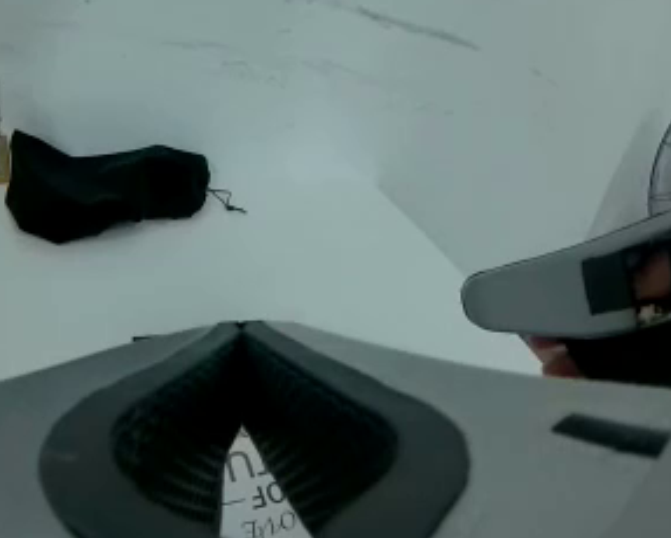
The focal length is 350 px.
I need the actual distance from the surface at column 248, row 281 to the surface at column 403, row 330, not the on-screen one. Around 18.4 centimeters, point to point.
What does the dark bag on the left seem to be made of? Soft black fabric
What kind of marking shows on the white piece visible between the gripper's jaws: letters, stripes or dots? Letters
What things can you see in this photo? A black drawstring pouch, a grey rounded object at the right, part of a round wire grille, some printed lettering, and the gripper's dark jaws on a white surface.
